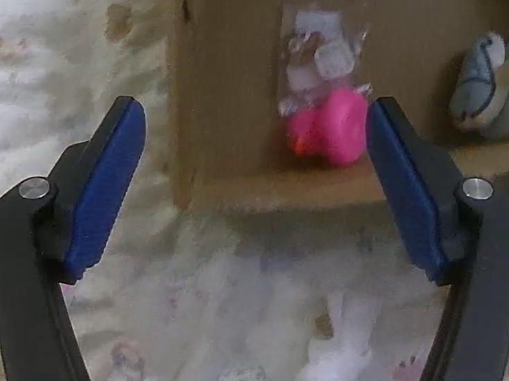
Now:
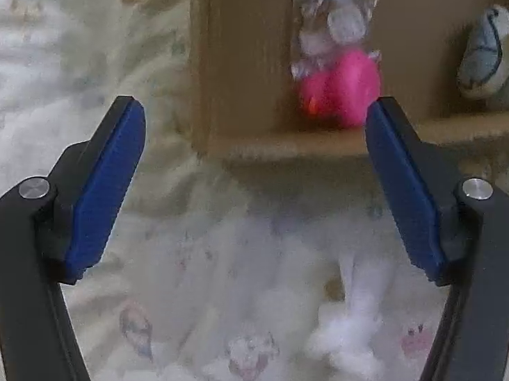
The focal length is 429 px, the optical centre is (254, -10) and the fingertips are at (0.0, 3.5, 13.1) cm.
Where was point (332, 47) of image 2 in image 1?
[320, 83]
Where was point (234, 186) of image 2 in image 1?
[221, 228]
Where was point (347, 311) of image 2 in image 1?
[337, 346]
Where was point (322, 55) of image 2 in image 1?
[309, 90]
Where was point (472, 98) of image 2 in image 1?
[465, 129]
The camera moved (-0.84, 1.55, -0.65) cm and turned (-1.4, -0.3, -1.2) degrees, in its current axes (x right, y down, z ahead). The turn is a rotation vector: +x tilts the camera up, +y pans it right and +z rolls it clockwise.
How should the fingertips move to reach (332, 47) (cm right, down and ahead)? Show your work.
Same point in image 1: (320, 83)
Lens distortion: small
Without the rotation = (320, 83) rotated by (1.4, 0.3, 1.2) degrees = (320, 74)
Shift in y = 74 - 47 = 27 px
Pixels from centre = 74 - (-10) = 84 px
Depth = (focal length · move down - pixels from centre · move ahead) / shift = (429 · 1.55 - 84 · (-0.65)) / 27 = (664.95 - (-54.6)) / 27 = 719.55 / 27 = 26.6 cm
Right of the camera = (x - centre x) · depth / focal length = (332 - 254) · 26.6 / 429 = 4.8 cm
Down from the camera = (y - centre y) · depth / focal length = (47 - (-10)) · 26.6 / 429 = 3.5 cm
From the fingertips = (right, down, depth) - fingertips = (4.8, 3.5, 26.6) - (0.0, 3.5, 13.1) = (4.8, 0.0, 13.5) cm
Is that point where the fingertips would close? no
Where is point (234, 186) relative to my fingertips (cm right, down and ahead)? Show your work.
Same point in image 1: (221, 228)
Lens distortion: too large to triangulate
Estimated depth ≈ 21.2 cm
Right of the camera ≈ -1.1 cm
Down from the camera ≈ 10.5 cm
From the fingertips = (right, down, depth) - fingertips = (-1.1, 10.5, 21.2) - (0.0, 3.5, 13.1) = (-1.1, 7.0, 8.1) cm
Is that point where the fingertips would close? no
